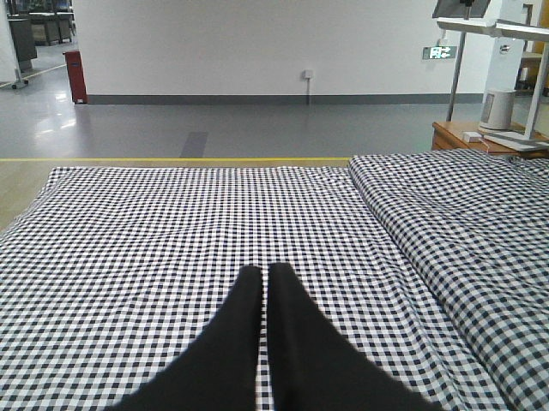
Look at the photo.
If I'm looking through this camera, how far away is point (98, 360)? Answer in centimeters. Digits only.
69.3
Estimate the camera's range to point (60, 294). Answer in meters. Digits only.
0.851
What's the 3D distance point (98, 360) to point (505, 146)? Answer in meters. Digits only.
1.666
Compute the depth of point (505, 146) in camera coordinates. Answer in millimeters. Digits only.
1718
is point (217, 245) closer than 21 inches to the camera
No
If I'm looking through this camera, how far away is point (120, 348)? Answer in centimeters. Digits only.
71.7
